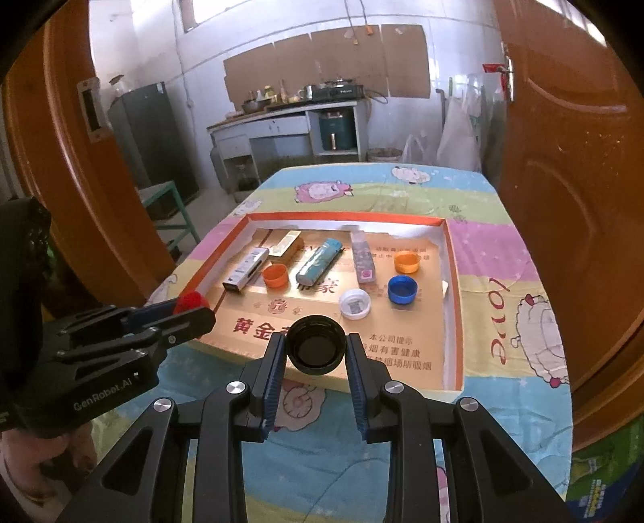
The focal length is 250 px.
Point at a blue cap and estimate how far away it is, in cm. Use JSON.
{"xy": [401, 287], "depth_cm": 24.7}
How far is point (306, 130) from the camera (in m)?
1.492
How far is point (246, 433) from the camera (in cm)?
6.5
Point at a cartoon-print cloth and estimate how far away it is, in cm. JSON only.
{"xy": [314, 471], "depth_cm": 14.4}
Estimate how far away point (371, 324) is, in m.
0.232
